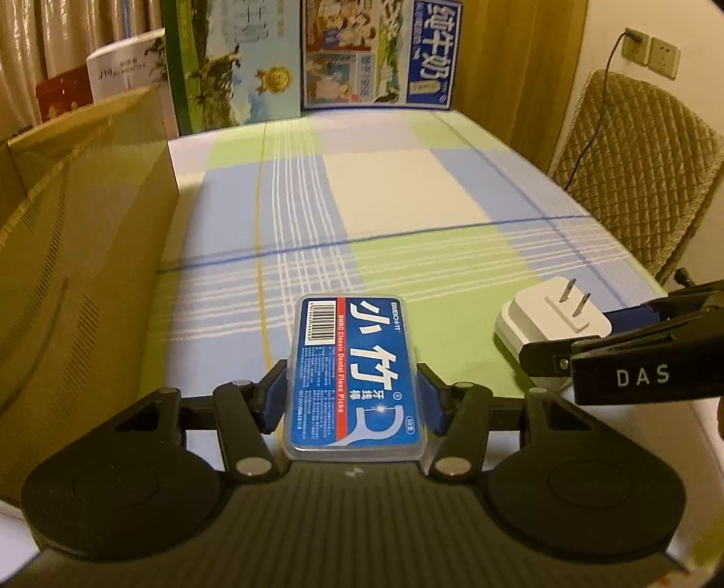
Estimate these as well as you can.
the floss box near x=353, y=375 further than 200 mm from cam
nope
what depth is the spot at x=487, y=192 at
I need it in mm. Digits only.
361
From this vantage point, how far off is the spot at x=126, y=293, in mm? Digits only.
180
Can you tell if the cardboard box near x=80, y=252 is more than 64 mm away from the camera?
yep
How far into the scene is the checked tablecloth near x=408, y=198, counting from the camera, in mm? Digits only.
336
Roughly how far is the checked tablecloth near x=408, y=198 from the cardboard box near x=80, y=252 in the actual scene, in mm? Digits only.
292
